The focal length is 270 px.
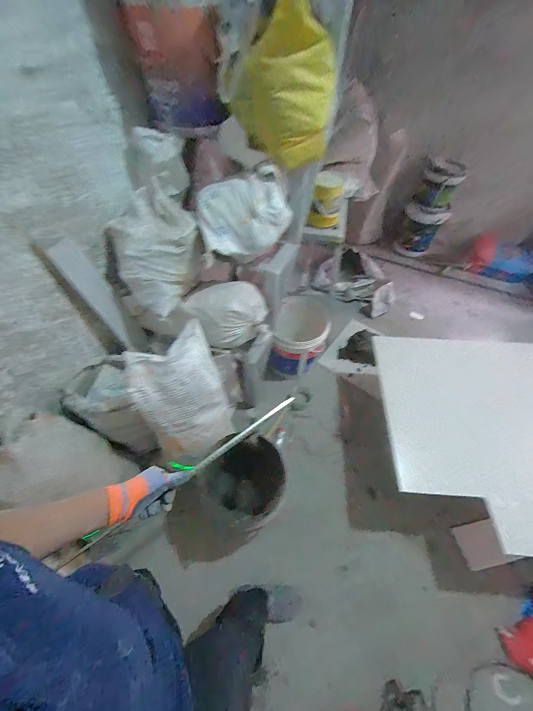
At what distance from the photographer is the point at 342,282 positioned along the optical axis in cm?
152.3

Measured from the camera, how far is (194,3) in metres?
0.42

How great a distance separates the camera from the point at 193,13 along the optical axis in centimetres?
44.0

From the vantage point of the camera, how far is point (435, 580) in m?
0.92

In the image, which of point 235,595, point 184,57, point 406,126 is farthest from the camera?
point 406,126

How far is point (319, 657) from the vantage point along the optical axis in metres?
0.83

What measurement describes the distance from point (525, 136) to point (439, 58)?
1.862 ft

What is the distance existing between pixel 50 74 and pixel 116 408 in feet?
2.67

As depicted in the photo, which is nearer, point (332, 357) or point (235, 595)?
point (235, 595)

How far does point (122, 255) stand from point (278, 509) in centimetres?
105.2

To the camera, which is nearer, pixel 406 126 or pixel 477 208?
pixel 406 126

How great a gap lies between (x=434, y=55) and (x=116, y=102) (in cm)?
137.6

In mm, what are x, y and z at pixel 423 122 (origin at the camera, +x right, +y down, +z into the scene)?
(761, -1132, 1332)

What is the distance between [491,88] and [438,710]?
2.27 meters

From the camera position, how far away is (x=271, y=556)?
3.324 ft

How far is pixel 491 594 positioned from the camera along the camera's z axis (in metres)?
0.87

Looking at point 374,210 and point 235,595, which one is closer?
point 235,595

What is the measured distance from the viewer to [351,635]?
864mm

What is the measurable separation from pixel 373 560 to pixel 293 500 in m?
0.34

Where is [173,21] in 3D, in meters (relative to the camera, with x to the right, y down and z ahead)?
(-0.142, -0.510, 0.419)

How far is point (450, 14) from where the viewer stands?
3.451 ft

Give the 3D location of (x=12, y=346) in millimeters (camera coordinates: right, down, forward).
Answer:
(-681, -24, 734)

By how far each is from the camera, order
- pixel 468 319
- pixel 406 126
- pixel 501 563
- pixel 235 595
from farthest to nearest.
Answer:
pixel 468 319 → pixel 406 126 → pixel 501 563 → pixel 235 595
